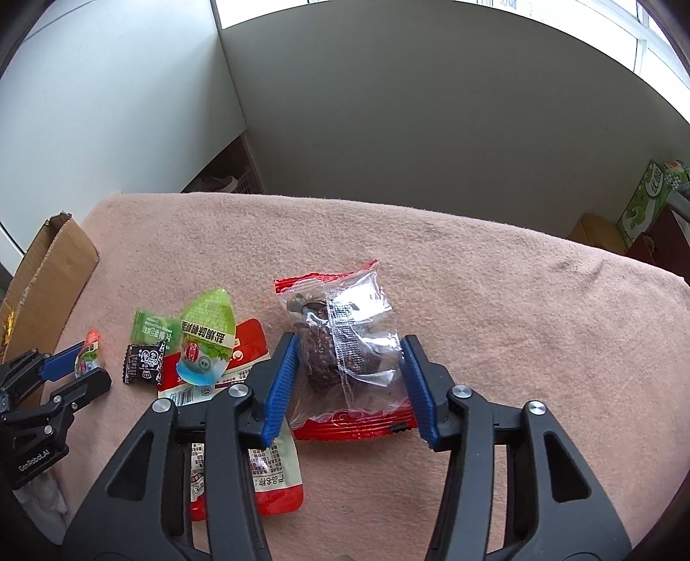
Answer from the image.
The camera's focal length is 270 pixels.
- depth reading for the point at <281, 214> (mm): 190
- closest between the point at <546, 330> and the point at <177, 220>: point at <546, 330>
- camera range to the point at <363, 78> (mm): 457
